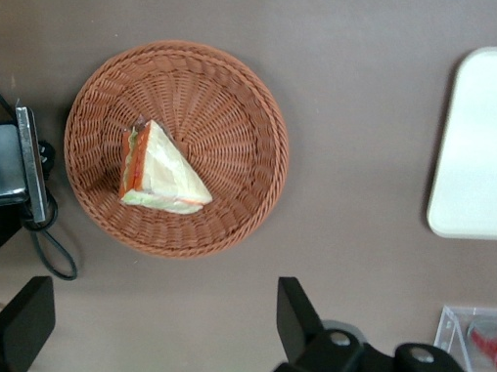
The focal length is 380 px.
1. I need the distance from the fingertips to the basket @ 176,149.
Something like 347 millimeters.
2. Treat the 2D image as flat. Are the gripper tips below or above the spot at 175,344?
In the 2D image, the gripper tips are above the spot at 175,344.
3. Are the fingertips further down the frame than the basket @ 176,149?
Yes.
